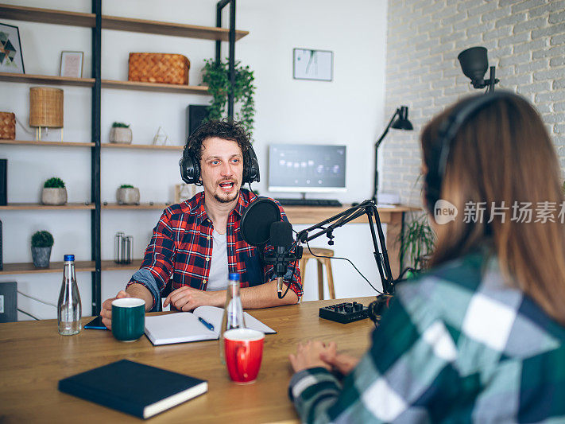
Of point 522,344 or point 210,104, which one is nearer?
point 522,344

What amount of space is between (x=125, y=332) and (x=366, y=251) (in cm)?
342

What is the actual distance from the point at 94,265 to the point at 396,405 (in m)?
3.18

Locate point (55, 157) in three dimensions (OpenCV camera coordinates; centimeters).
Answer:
(-163, -39, 369)

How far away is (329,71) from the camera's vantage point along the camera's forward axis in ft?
14.6

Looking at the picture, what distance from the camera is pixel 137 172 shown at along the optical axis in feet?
12.8

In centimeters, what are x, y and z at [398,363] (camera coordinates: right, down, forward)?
(17, 22, 73)

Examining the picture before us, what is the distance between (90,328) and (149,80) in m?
2.50

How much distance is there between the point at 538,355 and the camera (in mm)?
722

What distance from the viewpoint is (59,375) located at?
1.12 m

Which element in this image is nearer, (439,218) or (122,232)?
(439,218)

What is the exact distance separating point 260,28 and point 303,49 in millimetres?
410

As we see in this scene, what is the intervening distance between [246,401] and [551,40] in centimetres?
293

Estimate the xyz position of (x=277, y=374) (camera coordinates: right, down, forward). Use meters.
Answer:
(-0.01, 0.37, 1.16)

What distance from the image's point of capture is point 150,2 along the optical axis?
12.7 ft

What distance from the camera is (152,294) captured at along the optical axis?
5.96 feet

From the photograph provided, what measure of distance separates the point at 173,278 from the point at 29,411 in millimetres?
1047

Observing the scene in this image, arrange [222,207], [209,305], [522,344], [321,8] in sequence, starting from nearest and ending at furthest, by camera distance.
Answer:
[522,344] < [209,305] < [222,207] < [321,8]

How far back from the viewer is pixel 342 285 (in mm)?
4510

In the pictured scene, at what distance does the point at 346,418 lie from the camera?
0.78m

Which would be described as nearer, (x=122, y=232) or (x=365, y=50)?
(x=122, y=232)

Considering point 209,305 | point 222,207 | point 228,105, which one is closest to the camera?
point 209,305

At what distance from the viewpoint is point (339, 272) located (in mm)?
4507
